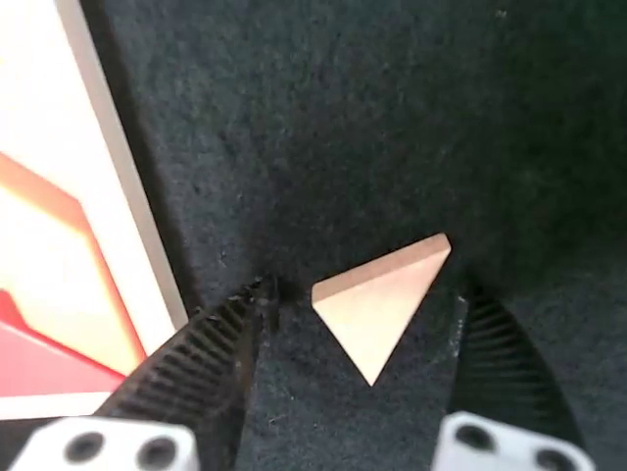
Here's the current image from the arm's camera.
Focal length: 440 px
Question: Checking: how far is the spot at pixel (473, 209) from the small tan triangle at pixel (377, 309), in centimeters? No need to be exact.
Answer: 3

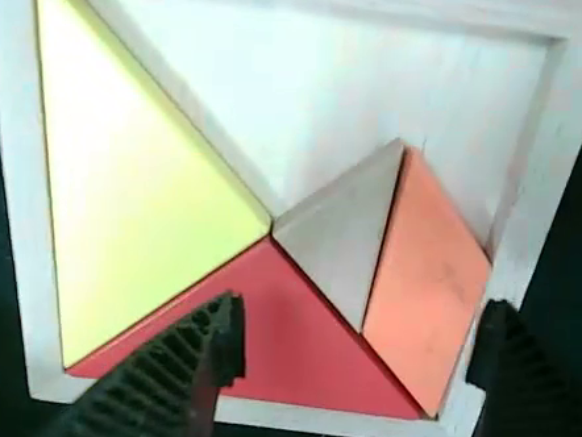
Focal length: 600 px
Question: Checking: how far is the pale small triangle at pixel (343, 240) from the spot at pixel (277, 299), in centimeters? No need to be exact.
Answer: 2

